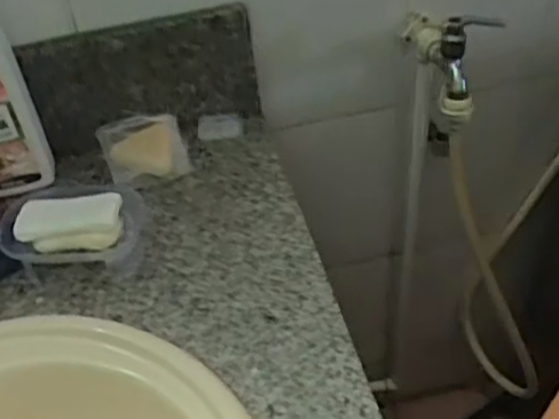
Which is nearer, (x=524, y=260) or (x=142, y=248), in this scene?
(x=142, y=248)

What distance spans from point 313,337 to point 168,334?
0.452 ft

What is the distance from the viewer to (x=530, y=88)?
96.4 centimetres

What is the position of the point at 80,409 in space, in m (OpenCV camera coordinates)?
(-0.182, 0.183, 0.677)

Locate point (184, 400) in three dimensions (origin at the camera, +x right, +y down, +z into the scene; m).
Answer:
(-0.084, 0.168, 0.656)

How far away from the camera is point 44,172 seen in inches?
33.56

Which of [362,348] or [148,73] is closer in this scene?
[148,73]

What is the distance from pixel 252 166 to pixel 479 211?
0.45 meters

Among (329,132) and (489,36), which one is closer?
(489,36)

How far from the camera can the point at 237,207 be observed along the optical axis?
816 millimetres

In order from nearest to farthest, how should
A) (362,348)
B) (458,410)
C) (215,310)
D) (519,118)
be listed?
(215,310)
(519,118)
(362,348)
(458,410)

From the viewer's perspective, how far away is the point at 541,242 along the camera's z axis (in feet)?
3.17

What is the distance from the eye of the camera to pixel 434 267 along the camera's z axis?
1.24 metres

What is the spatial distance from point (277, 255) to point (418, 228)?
1.469 feet

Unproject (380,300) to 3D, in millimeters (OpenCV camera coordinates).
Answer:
(172, 155, 1271)

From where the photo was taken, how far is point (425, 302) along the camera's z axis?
1.30m

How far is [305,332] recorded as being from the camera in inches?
27.41

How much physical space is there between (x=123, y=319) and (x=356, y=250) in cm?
53.2

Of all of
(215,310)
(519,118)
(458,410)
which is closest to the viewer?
(215,310)

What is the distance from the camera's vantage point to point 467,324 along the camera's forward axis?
1.35 m

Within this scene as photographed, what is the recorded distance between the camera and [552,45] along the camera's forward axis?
1060mm

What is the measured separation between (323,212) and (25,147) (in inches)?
17.96

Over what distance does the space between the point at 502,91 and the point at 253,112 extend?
1.072ft
